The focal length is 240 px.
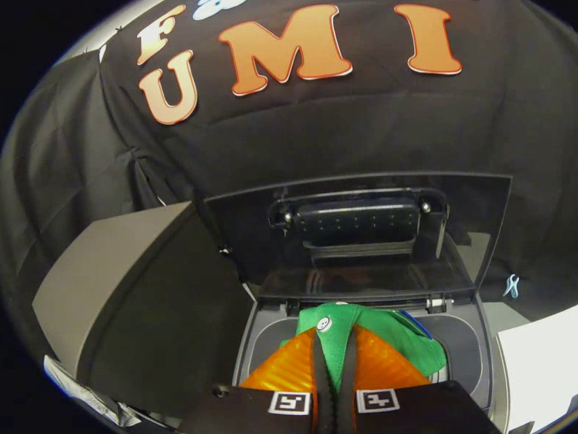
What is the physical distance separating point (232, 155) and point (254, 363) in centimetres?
75.0

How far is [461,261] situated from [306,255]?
0.766ft

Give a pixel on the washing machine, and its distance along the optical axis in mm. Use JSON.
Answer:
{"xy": [471, 348], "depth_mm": 215}

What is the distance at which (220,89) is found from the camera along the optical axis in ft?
2.174

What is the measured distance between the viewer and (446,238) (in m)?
0.258

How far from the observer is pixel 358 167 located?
28.57 inches

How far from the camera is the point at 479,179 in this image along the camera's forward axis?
0.202 m

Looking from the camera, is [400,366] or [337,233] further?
[337,233]

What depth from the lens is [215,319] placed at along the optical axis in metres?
0.335

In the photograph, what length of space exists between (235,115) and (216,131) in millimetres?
101

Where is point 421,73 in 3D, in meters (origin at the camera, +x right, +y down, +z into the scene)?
(0.351, -0.496, 0.474)

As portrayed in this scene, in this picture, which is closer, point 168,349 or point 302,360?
point 302,360

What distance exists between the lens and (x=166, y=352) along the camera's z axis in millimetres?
218

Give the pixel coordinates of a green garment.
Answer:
(392, 334)

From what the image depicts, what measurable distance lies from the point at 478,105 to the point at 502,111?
10.2 cm

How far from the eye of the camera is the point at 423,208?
24.4cm

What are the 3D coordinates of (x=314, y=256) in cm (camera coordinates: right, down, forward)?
(3.5, 6.4, 32.9)

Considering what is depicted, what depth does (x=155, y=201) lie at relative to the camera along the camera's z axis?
38.73 inches

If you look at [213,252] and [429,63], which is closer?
[213,252]
